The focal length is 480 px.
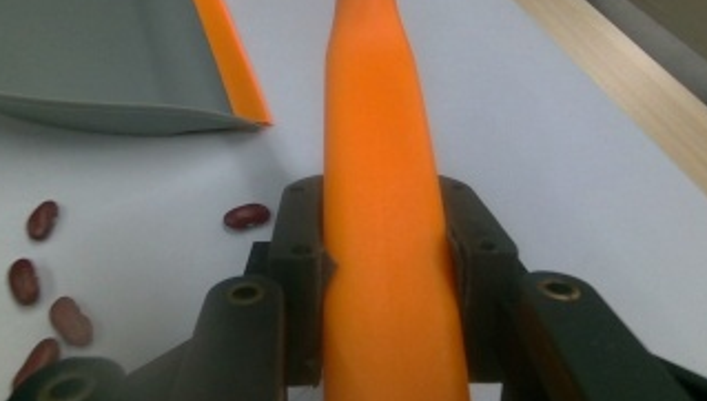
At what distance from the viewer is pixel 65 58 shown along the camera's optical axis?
0.196 metres

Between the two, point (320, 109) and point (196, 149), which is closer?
point (196, 149)

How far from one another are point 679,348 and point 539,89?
134 mm

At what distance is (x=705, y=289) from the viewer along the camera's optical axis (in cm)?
19.7

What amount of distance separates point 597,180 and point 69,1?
257mm

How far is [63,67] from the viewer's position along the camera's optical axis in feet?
0.634

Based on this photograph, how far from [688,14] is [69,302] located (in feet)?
4.648

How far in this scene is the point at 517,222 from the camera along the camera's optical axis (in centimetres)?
19.7

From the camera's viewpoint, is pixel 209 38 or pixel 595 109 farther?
pixel 595 109

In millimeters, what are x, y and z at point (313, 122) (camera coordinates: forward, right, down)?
(207, -17, -34)

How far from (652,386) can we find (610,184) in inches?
7.46

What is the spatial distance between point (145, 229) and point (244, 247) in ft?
0.113

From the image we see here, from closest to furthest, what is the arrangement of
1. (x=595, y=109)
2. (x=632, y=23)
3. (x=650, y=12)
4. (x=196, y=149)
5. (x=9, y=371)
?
1. (x=9, y=371)
2. (x=196, y=149)
3. (x=595, y=109)
4. (x=650, y=12)
5. (x=632, y=23)

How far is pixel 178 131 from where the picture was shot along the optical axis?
7.26 inches

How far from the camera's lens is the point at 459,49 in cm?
25.9

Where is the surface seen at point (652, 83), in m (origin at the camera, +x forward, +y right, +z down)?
(0.313, 0.191, -0.075)

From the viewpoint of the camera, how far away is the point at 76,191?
6.47 inches

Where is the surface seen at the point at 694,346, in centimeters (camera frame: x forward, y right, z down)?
(18.1, 12.3, 5.3)

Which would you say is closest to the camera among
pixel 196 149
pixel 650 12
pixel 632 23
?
pixel 196 149

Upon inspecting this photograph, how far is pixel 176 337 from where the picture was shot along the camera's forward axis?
0.144 m

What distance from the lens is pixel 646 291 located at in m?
0.190

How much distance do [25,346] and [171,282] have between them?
0.141 feet

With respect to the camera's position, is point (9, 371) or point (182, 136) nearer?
point (9, 371)
